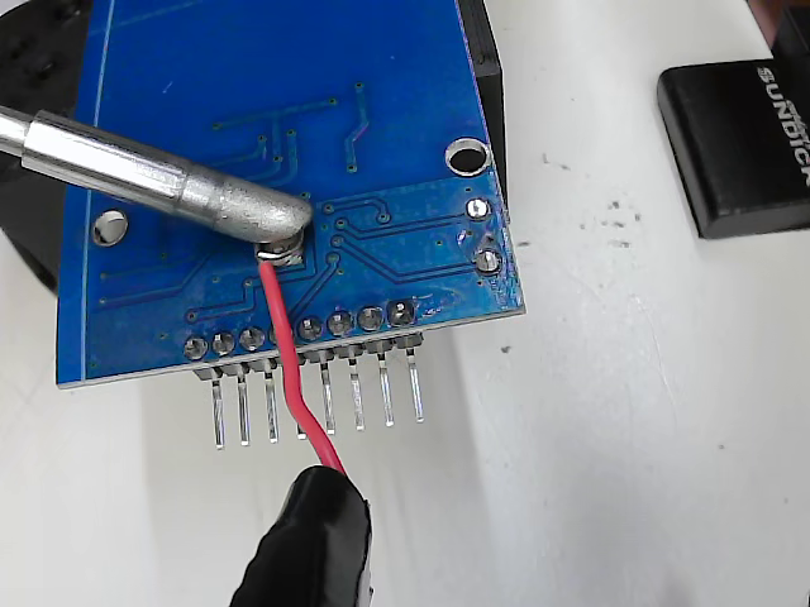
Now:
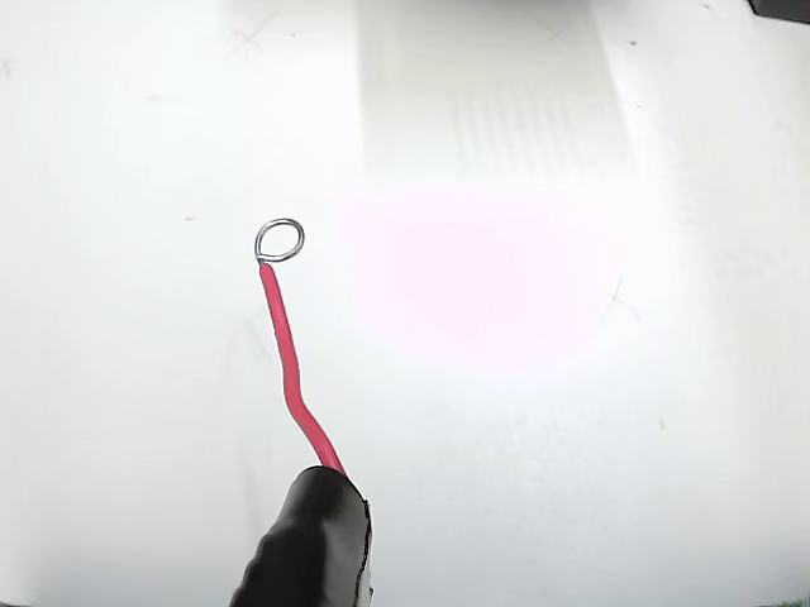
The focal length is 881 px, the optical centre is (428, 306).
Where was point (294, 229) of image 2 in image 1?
out of view
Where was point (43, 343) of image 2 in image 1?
out of view
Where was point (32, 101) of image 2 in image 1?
out of view
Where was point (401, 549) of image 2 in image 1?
out of view
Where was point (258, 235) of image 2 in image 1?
out of view
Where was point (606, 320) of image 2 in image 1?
out of view
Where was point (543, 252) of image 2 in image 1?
out of view
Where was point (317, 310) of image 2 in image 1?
out of view
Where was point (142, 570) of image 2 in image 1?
out of view
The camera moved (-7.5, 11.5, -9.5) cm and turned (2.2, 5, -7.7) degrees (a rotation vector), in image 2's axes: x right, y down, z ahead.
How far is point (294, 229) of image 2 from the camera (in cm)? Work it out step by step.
In image 1: out of view, so can't triangulate
Depth by eye: about 27.4 cm
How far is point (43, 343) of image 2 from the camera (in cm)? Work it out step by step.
In image 1: out of view, so can't triangulate
Depth by eye: about 25.0 cm
